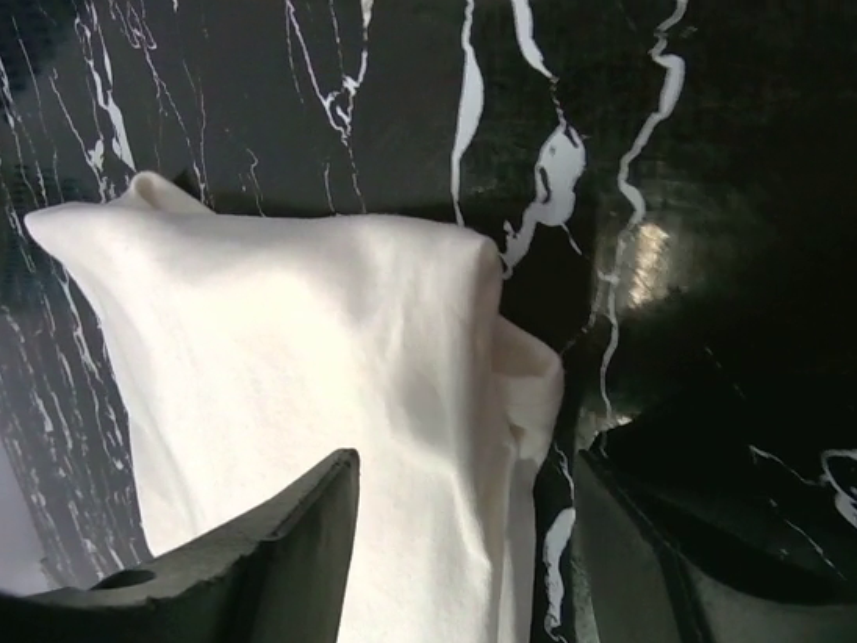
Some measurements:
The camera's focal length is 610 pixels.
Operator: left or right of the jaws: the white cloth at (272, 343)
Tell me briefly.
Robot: From what I can see, left.
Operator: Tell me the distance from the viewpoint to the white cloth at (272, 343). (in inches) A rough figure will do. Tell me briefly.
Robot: About 7 inches.
